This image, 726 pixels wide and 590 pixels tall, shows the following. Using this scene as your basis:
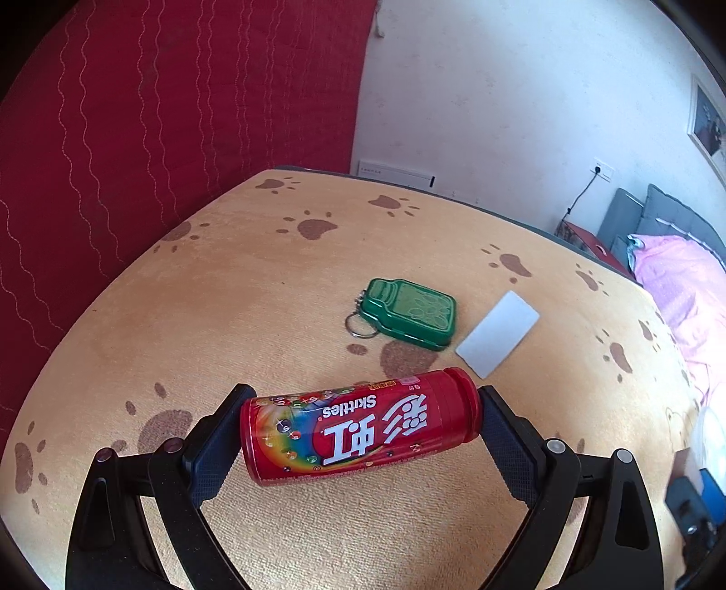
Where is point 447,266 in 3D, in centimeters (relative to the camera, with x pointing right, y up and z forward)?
(7.8, 4.0, 25.3)

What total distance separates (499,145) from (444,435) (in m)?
1.487

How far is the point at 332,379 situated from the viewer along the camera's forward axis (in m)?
0.158

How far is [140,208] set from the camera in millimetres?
210

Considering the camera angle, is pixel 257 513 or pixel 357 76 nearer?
pixel 257 513

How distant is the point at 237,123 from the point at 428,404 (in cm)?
46.0

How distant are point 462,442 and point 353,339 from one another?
0.327 feet

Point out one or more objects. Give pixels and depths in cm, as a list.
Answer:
- paw-print cloth [227, 295]: 19.3 cm
- green tin [415, 313]: 17.7 cm

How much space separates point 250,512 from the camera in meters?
0.097

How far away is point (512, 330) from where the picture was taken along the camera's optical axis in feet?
0.548

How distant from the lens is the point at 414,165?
4.266 ft

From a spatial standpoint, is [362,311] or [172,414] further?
[362,311]

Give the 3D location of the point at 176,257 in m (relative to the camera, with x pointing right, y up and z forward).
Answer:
(-0.177, 0.048, 0.218)

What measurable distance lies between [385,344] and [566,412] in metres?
0.146

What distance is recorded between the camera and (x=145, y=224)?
224mm

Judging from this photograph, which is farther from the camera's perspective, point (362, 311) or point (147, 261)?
point (147, 261)

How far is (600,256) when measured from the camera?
0.939 meters

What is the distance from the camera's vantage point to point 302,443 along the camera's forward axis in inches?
3.22
